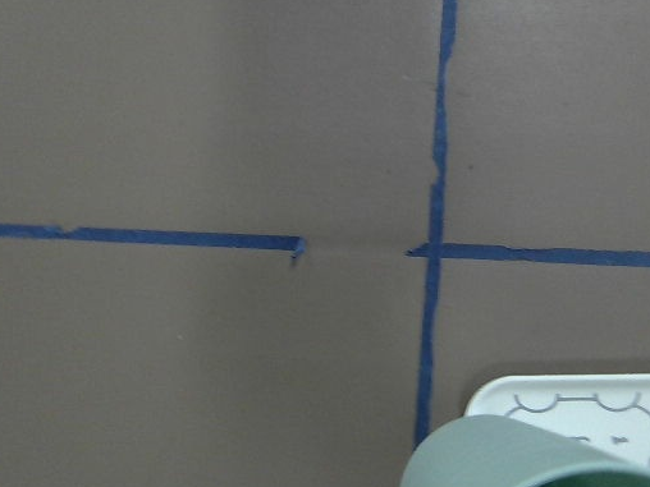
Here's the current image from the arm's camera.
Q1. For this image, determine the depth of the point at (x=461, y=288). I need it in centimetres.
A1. 39.3 cm

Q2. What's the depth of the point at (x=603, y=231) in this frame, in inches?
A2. 14.9 in

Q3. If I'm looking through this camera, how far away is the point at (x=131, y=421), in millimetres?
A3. 425 mm

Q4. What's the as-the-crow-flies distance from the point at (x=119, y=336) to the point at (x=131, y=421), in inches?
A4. 2.4 in

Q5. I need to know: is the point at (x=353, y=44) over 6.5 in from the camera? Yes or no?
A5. yes

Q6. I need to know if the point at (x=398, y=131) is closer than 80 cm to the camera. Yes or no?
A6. yes

